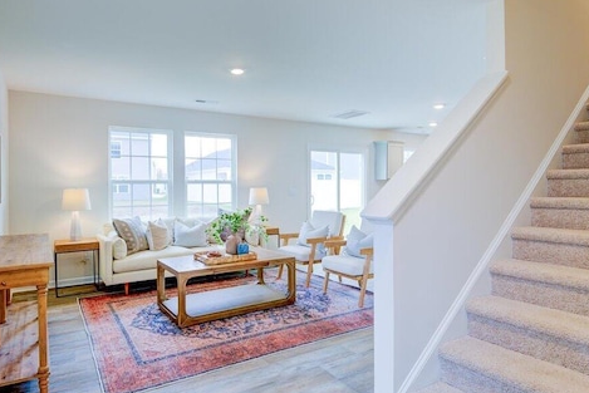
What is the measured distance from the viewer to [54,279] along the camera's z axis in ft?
14.7

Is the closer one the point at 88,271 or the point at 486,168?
the point at 486,168

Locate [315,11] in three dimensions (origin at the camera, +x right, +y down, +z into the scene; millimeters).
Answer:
(139, -1256, 2601)

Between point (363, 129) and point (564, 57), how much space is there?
4.87 metres

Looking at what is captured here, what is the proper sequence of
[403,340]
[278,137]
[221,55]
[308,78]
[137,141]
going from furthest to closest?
[278,137] > [137,141] > [308,78] > [221,55] > [403,340]

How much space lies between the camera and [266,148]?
21.1 ft

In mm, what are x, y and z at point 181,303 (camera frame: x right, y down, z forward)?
(-985, 923, 3293)

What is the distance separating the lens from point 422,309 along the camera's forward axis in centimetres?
197

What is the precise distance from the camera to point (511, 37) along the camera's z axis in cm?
257

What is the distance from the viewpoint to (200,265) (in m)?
3.59

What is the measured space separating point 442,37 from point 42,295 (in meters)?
3.40

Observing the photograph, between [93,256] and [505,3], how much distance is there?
4873mm

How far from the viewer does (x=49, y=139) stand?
4.51 m

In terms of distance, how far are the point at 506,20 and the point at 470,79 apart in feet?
6.36

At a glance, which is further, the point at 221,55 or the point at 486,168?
the point at 221,55

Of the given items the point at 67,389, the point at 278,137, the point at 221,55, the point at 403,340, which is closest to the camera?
the point at 403,340

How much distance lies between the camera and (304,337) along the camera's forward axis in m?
3.14

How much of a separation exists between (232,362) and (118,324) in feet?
4.26

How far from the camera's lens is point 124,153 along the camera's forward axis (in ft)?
16.9

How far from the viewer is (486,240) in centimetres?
234

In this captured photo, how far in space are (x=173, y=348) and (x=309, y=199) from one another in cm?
449

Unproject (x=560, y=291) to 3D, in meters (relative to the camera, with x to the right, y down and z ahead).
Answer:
(1.33, 0.48, 2.06)

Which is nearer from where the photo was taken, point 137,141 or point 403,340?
point 403,340
